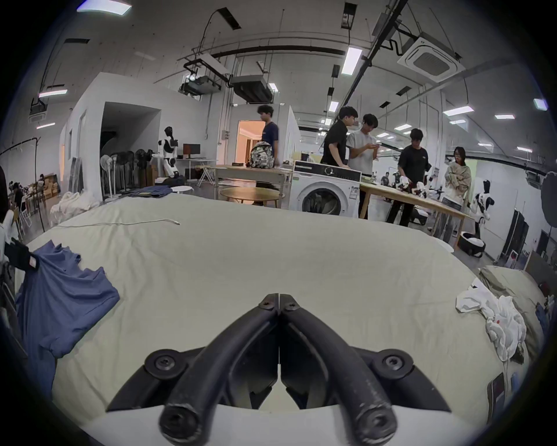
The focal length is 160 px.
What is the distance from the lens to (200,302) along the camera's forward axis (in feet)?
0.886

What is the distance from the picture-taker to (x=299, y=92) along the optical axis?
21.617 feet

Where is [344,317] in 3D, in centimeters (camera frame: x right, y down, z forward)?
(12.9, 18.3, 27.0)

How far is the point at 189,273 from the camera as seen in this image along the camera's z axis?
0.337 m

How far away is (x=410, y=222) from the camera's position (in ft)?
10.493

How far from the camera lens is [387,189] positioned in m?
1.256

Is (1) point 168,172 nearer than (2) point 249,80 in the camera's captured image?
Yes

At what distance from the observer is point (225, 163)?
6.154 meters

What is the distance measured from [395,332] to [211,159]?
647.4 cm

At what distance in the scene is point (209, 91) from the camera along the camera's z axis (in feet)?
14.429

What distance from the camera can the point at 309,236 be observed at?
606 mm

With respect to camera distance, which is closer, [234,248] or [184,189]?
[234,248]

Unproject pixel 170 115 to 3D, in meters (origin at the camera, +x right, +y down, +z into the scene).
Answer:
(-3.330, -3.306, 3.635)

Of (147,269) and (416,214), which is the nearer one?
(147,269)

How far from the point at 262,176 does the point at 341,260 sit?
1.224 metres

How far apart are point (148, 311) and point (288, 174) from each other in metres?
1.334

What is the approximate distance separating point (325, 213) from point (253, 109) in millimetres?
6025
